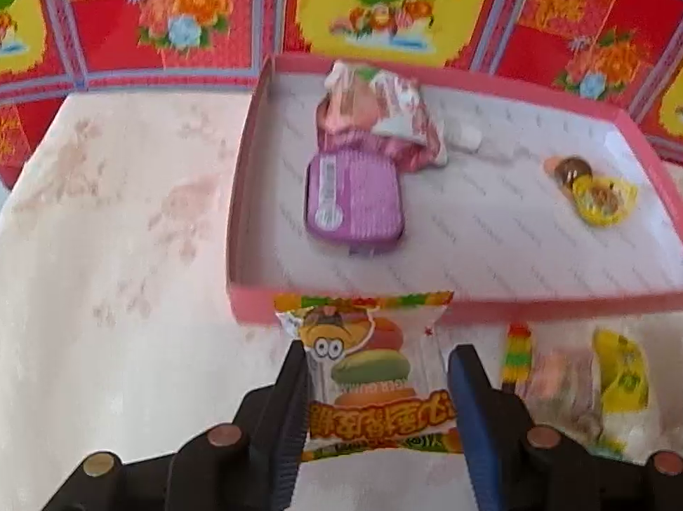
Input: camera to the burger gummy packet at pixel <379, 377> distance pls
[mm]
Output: 111 mm
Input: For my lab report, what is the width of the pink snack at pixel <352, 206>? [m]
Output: 0.046 m
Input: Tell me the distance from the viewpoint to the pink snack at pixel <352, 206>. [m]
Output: 0.202 m
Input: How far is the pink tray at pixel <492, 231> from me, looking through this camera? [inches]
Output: 9.2 in
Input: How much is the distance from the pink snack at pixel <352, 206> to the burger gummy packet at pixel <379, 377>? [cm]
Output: 10.6 cm
